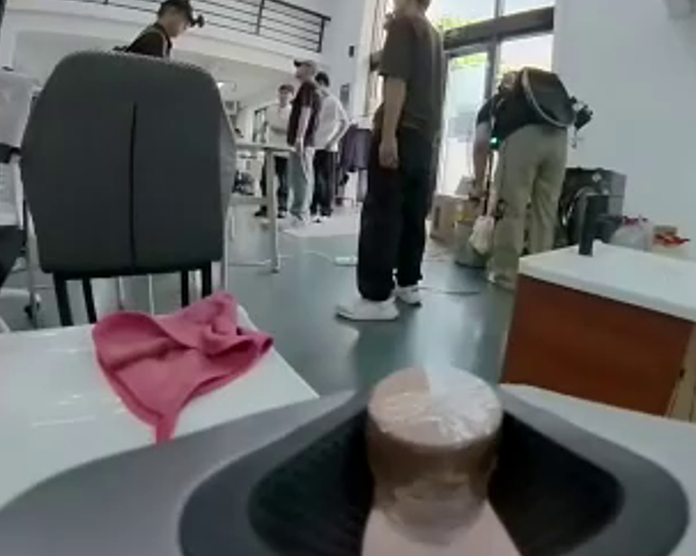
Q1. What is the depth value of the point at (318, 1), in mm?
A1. 5365 mm

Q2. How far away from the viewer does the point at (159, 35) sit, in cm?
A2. 165.2 cm

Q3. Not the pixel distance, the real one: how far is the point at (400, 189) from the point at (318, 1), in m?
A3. 6.219 m

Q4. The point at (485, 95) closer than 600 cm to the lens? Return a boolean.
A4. true

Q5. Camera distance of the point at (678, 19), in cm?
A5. 159.2 cm

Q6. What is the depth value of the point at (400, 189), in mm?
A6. 1447 mm

